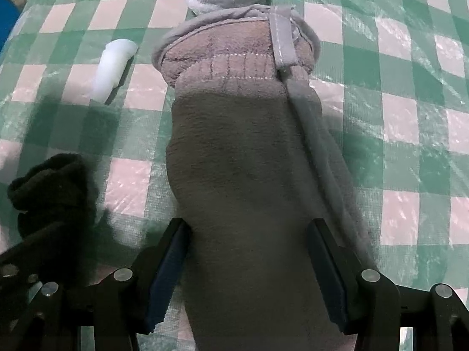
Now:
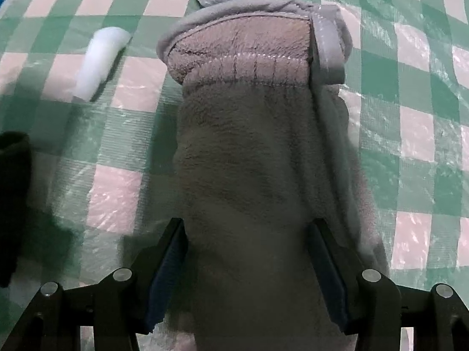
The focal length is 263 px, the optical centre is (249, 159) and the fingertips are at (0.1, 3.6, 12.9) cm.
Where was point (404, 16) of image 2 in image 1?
[384, 10]
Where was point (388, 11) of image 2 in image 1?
[368, 7]
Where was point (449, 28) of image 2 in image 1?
[431, 18]
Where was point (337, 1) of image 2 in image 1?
[318, 2]
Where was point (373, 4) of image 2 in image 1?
[354, 1]
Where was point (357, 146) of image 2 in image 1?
[341, 131]
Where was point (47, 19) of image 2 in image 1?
[62, 34]
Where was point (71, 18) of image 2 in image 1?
[84, 33]
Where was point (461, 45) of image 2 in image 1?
[443, 34]
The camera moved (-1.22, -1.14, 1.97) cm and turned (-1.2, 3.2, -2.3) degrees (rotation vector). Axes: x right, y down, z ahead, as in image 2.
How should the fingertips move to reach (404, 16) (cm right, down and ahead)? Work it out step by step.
Same point in image 1: (384, 10)
Lens distortion: too large to triangulate
Depth by eye ≈ 15.5 cm
Right of the camera ≈ 12.1 cm
Down from the camera ≈ -11.1 cm
From the fingertips = (right, down, depth) − fingertips = (12.1, -11.1, 15.5) − (0.1, 3.6, 12.9) = (12.0, -14.7, 2.6) cm
Between the fingers? no
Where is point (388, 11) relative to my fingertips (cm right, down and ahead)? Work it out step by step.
Same point in image 1: (368, 7)
Lens distortion: too large to triangulate
Depth by eye ≈ 15.5 cm
Right of the camera ≈ 10.5 cm
Down from the camera ≈ -11.2 cm
From the fingertips = (right, down, depth) − fingertips = (10.5, -11.2, 15.5) − (0.1, 3.6, 12.9) = (10.4, -14.8, 2.6) cm
Between the fingers? no
